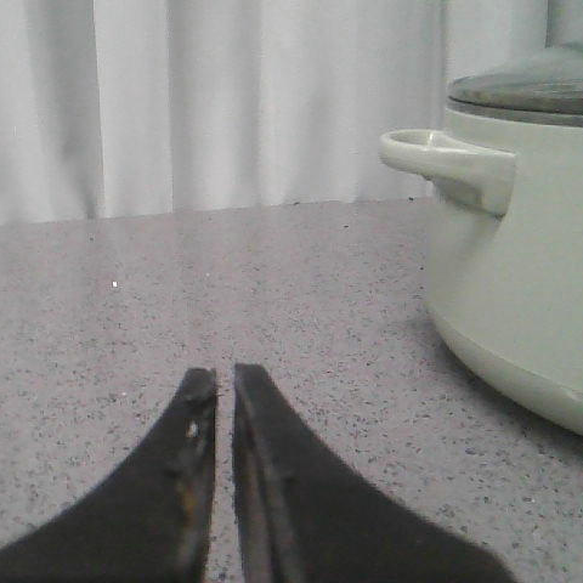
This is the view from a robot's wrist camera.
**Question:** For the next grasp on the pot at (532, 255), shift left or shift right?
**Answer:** Right.

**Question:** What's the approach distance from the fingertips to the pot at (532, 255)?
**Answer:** 123 millimeters.

